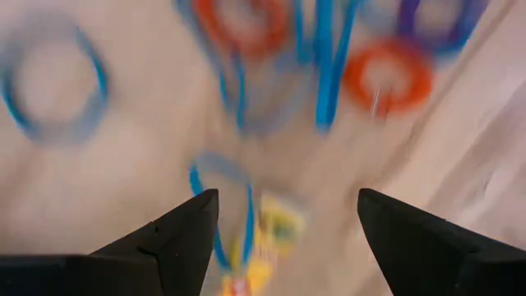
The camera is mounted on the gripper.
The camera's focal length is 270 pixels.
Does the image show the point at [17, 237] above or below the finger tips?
below
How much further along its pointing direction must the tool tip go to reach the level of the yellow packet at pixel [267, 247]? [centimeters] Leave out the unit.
5.3
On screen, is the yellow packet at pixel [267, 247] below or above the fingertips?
below
